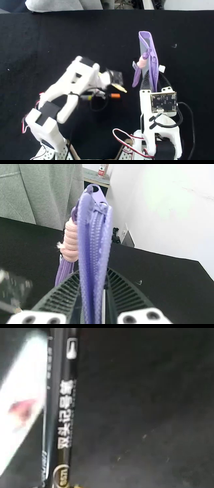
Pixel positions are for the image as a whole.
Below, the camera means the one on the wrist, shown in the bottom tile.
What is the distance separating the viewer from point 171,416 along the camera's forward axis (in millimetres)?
161

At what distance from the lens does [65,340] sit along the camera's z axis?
99mm

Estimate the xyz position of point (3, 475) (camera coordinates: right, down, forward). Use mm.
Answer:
(-54, 36, 149)

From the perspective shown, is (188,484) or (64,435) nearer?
(64,435)

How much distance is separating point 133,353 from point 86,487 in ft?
0.250

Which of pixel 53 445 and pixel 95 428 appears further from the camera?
pixel 95 428

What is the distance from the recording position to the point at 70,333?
0.099 metres

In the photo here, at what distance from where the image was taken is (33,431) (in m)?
0.145

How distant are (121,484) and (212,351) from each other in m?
0.082

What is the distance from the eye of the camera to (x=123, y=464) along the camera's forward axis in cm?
16.4

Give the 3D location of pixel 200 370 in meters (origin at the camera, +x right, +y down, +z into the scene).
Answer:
(0.044, -0.018, 0.155)

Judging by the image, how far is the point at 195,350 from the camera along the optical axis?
0.150 metres

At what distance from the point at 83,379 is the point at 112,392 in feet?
0.053

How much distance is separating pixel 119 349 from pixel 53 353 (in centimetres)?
4.9

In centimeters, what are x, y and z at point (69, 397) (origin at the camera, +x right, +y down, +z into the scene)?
(-1.3, -0.4, 10.5)

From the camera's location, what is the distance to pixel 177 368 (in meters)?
0.152

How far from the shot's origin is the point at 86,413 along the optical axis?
0.150 meters

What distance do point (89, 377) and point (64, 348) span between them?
0.046 metres

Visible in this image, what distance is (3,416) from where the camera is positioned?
139mm

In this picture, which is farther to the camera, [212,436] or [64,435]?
[212,436]

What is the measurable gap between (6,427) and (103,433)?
5.0cm
